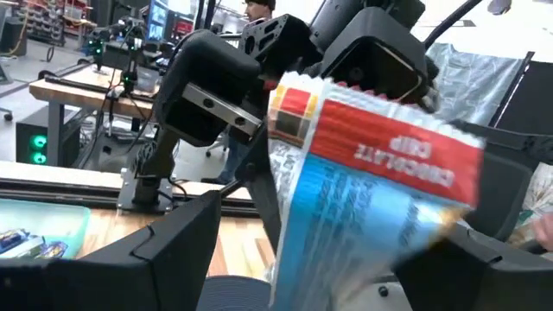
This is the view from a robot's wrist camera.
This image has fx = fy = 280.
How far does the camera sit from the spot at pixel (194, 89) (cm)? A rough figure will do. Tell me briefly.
Looks like 15 centimetres.
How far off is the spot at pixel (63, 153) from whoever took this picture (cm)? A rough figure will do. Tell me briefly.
Somewhere near 170 centimetres.
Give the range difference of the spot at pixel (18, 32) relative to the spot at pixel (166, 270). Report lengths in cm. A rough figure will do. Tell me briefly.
Something like 414 centimetres.
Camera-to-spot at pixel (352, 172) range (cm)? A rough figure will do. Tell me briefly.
Estimated at 6 centimetres.
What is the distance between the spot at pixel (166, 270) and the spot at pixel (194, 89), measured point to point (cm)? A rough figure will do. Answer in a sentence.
I'd say 11 centimetres.
